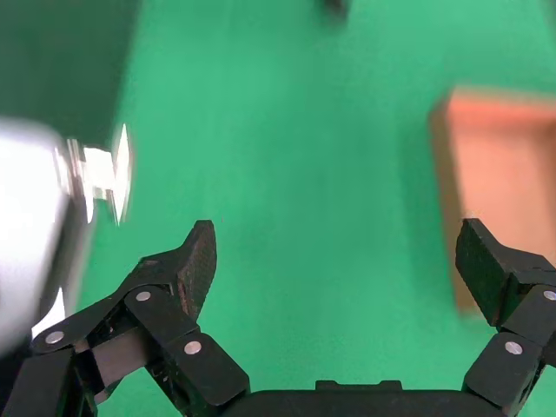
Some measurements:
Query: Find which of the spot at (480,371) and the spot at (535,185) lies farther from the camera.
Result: I'd go with the spot at (535,185).
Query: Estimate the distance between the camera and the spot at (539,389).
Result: I'd say 344 millimetres.
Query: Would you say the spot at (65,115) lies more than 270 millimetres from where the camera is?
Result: Yep
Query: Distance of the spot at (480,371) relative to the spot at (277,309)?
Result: It comes to 287 millimetres.
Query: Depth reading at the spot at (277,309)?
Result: 348 millimetres.
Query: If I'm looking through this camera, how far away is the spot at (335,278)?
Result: The spot at (335,278) sits about 361 millimetres away.
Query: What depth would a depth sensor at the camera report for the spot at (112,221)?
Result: Looks like 359 millimetres.
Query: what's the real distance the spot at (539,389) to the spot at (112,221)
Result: Around 439 millimetres, point to point.
